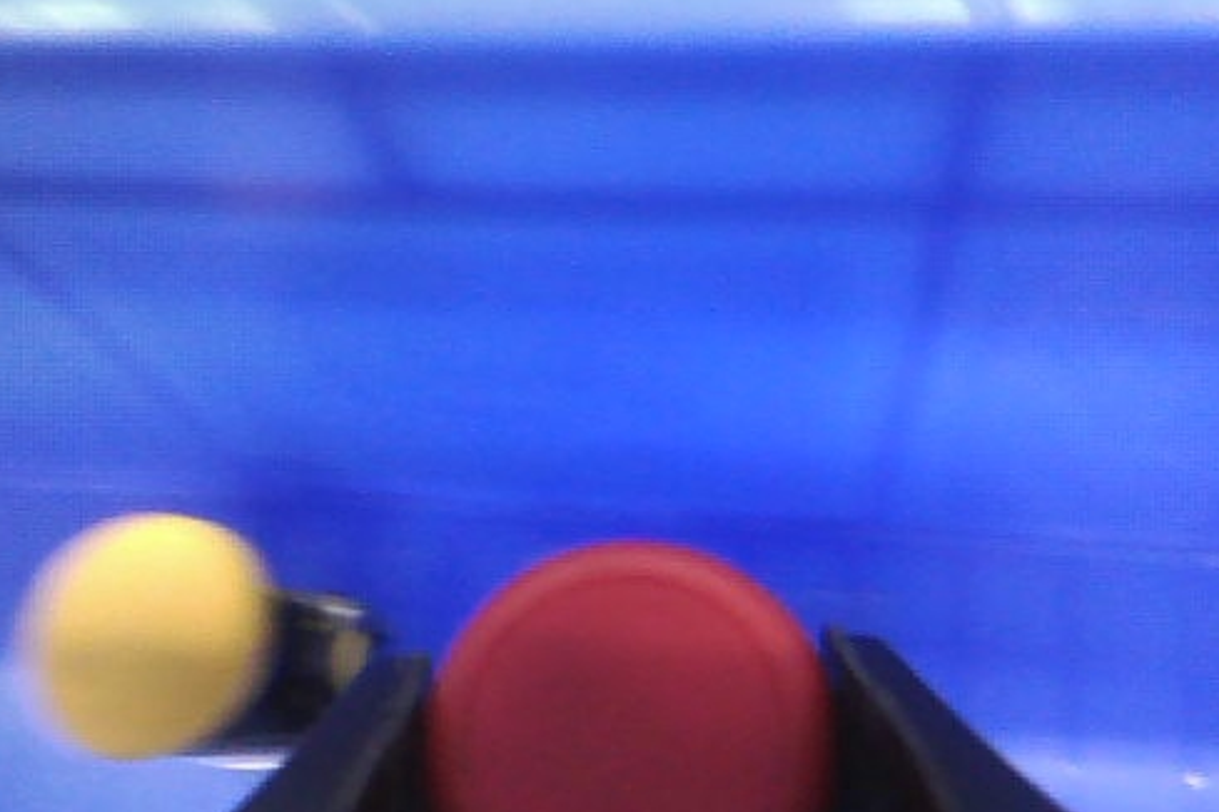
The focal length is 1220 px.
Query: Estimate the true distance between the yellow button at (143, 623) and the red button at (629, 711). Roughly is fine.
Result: Best guess: 12 centimeters.
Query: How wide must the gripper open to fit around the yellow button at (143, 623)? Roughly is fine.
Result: Around 4 centimeters across.
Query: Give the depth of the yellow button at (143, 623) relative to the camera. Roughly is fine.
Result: Maybe 19 centimeters.
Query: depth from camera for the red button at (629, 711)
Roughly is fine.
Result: 10 centimeters from the camera.
